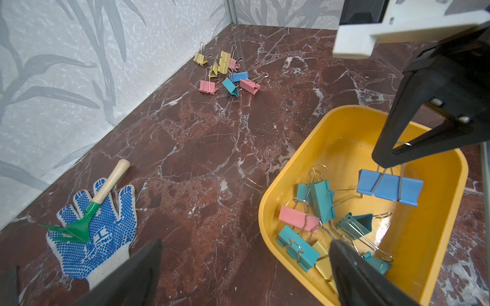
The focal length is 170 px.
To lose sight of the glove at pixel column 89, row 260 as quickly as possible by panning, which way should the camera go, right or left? right
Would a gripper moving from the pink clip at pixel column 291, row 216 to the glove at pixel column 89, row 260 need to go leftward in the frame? yes
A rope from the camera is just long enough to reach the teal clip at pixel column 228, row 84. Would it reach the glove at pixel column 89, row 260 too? yes
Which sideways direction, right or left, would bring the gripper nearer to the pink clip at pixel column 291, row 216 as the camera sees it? right
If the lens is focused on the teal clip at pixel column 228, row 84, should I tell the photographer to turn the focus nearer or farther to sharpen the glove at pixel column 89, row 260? nearer
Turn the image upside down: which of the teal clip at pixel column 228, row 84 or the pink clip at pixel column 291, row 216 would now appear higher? the pink clip
